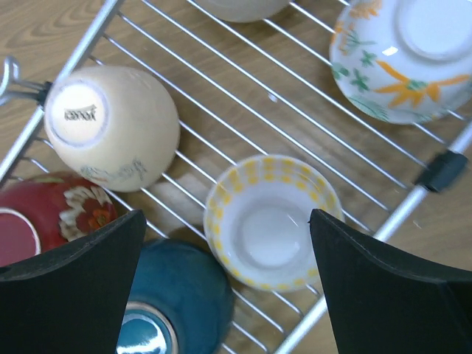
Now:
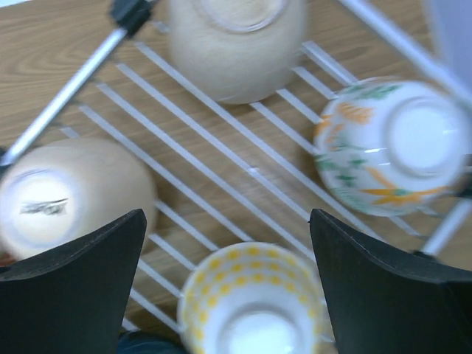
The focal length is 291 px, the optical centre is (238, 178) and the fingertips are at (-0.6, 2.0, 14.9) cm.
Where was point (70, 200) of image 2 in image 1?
[100, 106]
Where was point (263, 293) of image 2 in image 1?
[274, 189]
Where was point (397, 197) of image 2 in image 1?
[414, 91]
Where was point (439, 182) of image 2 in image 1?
[460, 68]
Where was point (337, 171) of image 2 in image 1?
[349, 76]
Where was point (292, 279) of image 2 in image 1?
[303, 180]
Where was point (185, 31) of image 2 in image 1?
out of view
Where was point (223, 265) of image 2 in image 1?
[238, 172]
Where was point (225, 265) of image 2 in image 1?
[240, 171]
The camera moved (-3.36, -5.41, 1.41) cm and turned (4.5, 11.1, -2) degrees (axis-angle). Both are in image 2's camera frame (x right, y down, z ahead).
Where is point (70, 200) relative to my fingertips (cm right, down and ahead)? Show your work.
Same point in image 1: (100, 106)
Lens distortion: small
Without the rotation = (100, 106) rotated by (-4.5, -11.1, 2) degrees = (29, 116)
Disparity in y = 116 − 200 = -84 px
Pixels from centre = 116 − 178 = -62 px
Depth = (focal length × move down − pixels from centre × move ahead) / disparity = (291 × (-5.41) − (-62) × 1.41) / (-84) = (-1574.31 − (-87.42)) / (-84) = -1486.89 / (-84) = 17.7 cm
Right of the camera = (x − centre x) × depth / focal length = (70 − 238) × 17.7 / 291 = -10.2 cm
Down from the camera = (y − centre y) × depth / focal length = (200 − 178) × 17.7 / 291 = 1.3 cm
Offset = (right, down, depth) − fingertips = (-10.2, 1.3, 17.7) − (-0.6, 2.0, 14.9) = (-9.6, -0.7, 2.8) cm
Is that point where the fingertips would close? no
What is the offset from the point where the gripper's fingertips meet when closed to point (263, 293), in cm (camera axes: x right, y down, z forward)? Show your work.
Same point in image 1: (274, 189)
Lens distortion: small
Without the rotation = (274, 189) rotated by (-4.5, -11.1, 2) degrees = (217, 212)
Disparity in y = 212 − 293 = -81 px
Pixels from centre = 212 − 178 = 34 px
Depth = (focal length × move down − pixels from centre × move ahead) / disparity = (291 × (-5.41) − 34 × 1.41) / (-81) = (-1574.31 − 47.94) / (-81) = -1622.25 / (-81) = 20.0 cm
Right of the camera = (x − centre x) × depth / focal length = (263 − 238) × 20.0 / 291 = 1.7 cm
Down from the camera = (y − centre y) × depth / focal length = (293 − 178) × 20.0 / 291 = 7.9 cm
Offset = (right, down, depth) − fingertips = (1.7, 7.9, 20.0) − (-0.6, 2.0, 14.9) = (2.3, 5.9, 5.1) cm
Is that point where the fingertips would close? no
